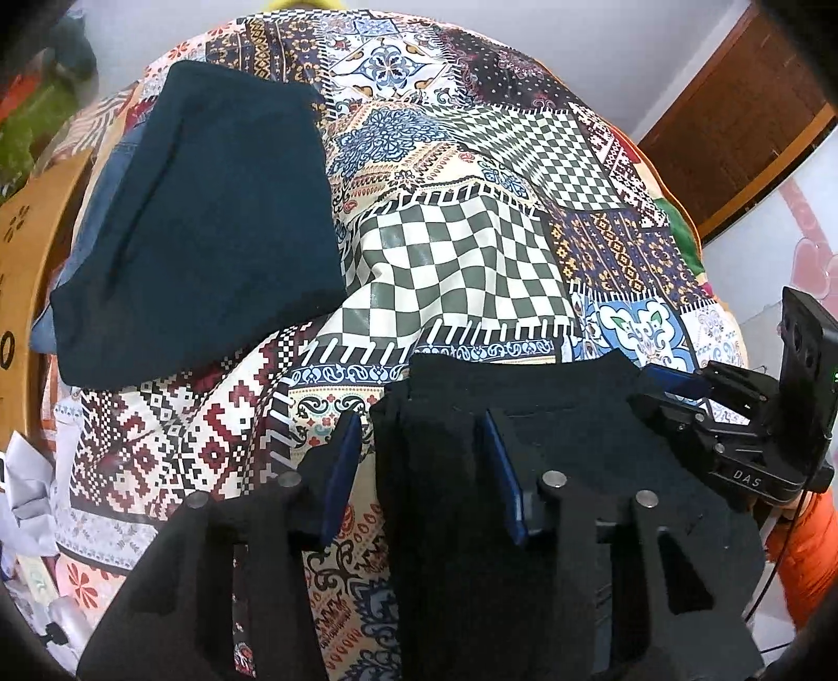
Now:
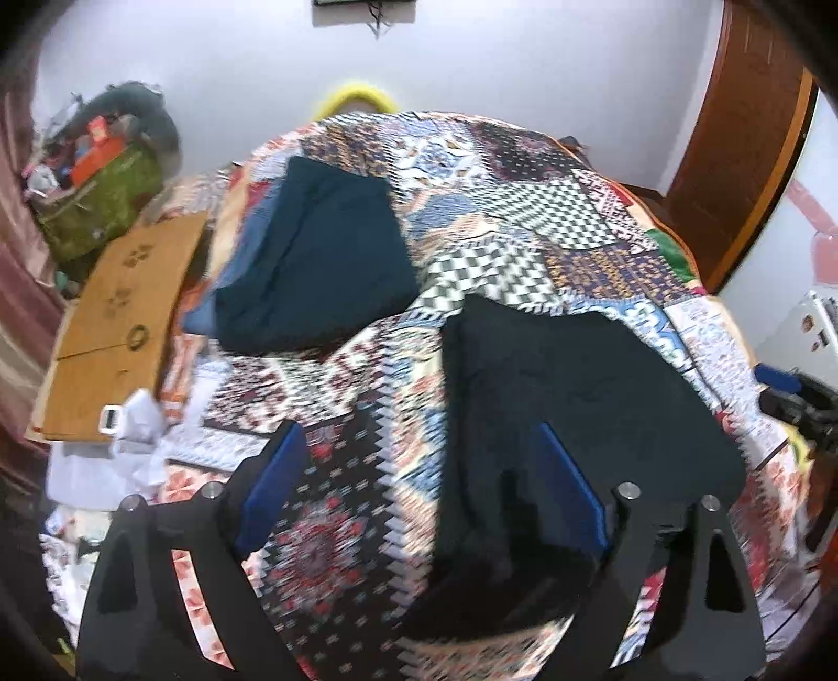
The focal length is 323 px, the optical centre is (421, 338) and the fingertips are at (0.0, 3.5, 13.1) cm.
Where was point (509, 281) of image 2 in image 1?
[501, 272]
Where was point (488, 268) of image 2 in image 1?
[467, 249]
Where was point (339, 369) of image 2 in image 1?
[215, 433]
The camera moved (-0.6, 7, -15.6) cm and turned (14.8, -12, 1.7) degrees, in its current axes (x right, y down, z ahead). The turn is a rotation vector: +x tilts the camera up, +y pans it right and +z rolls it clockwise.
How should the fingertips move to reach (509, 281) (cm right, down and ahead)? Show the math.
In image 1: (501, 272)
Lens distortion: small
With the camera's turn undone = (501, 272) rotated by (-14.8, 12, -1.7) degrees = (575, 351)
Parallax in y = 351 - 281 = 70 px
Pixels from centre = 351 - 338 = 13 px
Depth = (focal length * move down - pixels from centre * move ahead) / parallax = (323 * 7 - 13 * (-15.6)) / 70 = (2261 - (-202.8)) / 70 = 2463.8 / 70 = 35.2 cm
Right of the camera: about 10.0 cm
Down from the camera: about -6.5 cm
Offset = (right, down, depth) - fingertips = (10.0, -6.5, 35.2) - (0.0, 3.5, 13.1) = (10.0, -10.0, 22.1) cm
Between the fingers? no
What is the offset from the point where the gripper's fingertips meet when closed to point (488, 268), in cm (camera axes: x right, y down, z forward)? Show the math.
In image 1: (467, 249)
Lens distortion: small
With the camera's turn undone = (467, 249) rotated by (-14.8, 12, -1.7) degrees = (535, 330)
Parallax in y = 330 - 268 = 62 px
Pixels from centre = 330 - 338 = -8 px
Depth = (focal length * move down - pixels from centre * move ahead) / parallax = (323 * 7 - (-8) * (-15.6)) / 62 = (2261 - 124.8) / 62 = 2136.2 / 62 = 34.5 cm
Right of the camera: about 7.4 cm
Down from the camera: about -7.7 cm
Offset = (right, down, depth) - fingertips = (7.4, -7.7, 34.5) - (0.0, 3.5, 13.1) = (7.4, -11.2, 21.4) cm
Between the fingers? no
